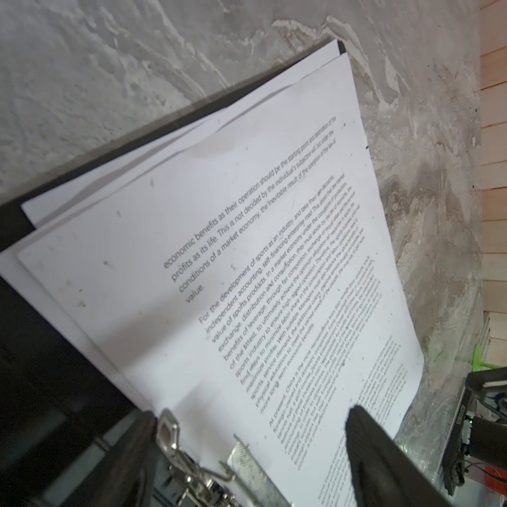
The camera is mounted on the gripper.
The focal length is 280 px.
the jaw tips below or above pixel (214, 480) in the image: Above
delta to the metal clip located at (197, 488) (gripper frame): Left 2.2 cm, then down 4.6 cm, then forward 0.6 cm
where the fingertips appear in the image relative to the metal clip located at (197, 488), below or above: Above
